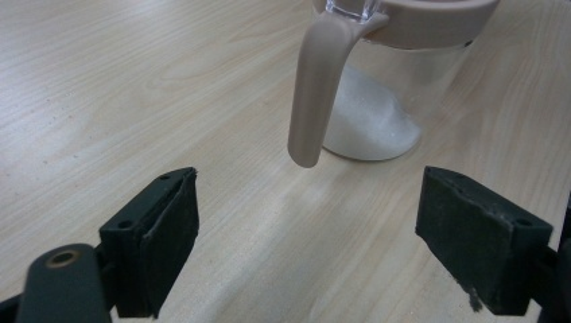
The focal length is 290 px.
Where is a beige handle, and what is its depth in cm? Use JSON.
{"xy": [334, 34], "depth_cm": 10.2}
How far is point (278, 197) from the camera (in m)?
0.162
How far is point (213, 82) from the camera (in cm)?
22.1
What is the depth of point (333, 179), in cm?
17.1
